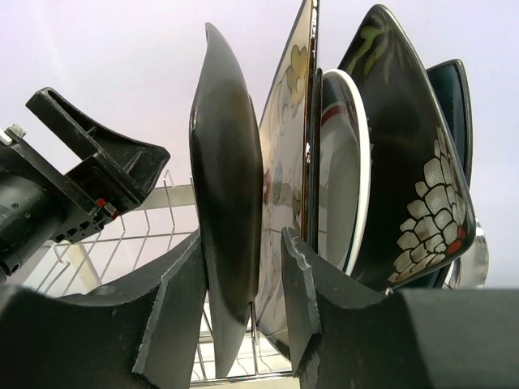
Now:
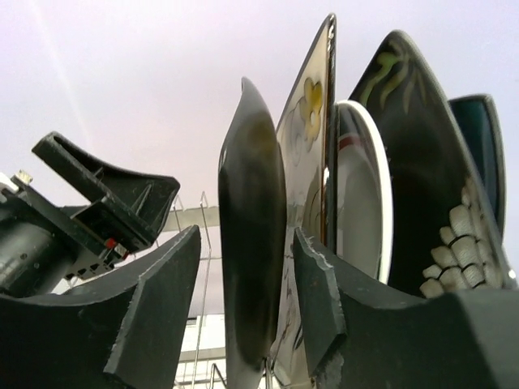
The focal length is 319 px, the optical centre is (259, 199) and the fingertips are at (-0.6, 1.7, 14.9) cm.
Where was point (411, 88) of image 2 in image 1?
[391, 58]
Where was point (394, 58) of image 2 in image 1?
[376, 31]
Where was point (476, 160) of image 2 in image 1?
[447, 118]
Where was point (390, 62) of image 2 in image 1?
[372, 36]
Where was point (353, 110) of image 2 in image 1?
[340, 78]
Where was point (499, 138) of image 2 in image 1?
[468, 96]
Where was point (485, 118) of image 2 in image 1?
[456, 79]
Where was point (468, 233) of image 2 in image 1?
[439, 182]
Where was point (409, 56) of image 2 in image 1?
[389, 27]
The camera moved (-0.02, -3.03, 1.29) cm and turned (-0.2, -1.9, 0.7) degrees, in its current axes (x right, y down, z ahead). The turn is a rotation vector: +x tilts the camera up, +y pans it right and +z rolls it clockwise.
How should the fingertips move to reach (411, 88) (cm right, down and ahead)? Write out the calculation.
In image 1: (391, 58)
Lens distortion: small
Corrected for the turn = (391, 58) rotated by (0.2, 1.9, -0.7) degrees = (402, 53)
Shift in y = 53 - 88 = -35 px
Pixels from centre = 53 - 199 = -146 px
Depth = (focal length * move down - pixels from centre * move ahead) / shift = (319 * (-3.03) - (-146) * 1.29) / (-35) = (-966.57 - (-188.34)) / (-35) = -778.23 / (-35) = 22.2 cm
Right of the camera = (x - centre x) * depth / focal length = (411 - 259) * 22.2 / 319 = 10.6 cm
Down from the camera = (y - centre y) * depth / focal length = (88 - 199) * 22.2 / 319 = -7.7 cm
From the fingertips = (right, down, depth) - fingertips = (10.6, -7.7, 22.2) - (-0.6, 1.7, 14.9) = (11.2, -9.4, 7.3) cm
Would closing now pinch that exact spot? no
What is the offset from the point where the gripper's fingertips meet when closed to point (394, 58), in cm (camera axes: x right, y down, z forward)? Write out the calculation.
In image 1: (376, 31)
Lens distortion: small
Corrected for the turn = (376, 31) rotated by (0.2, 1.9, -0.7) degrees = (386, 26)
Shift in y = 26 - 58 = -32 px
Pixels from centre = 26 - 199 = -173 px
Depth = (focal length * move down - pixels from centre * move ahead) / shift = (319 * (-3.03) - (-173) * 1.29) / (-32) = (-966.57 - (-223.17)) / (-32) = -743.4 / (-32) = 23.2 cm
Right of the camera ~ 9.9 cm
Down from the camera ~ -10.4 cm
From the fingertips = (right, down, depth) - fingertips = (9.9, -10.4, 23.2) - (-0.6, 1.7, 14.9) = (10.5, -12.1, 8.3) cm
Would closing now pinch that exact spot? no
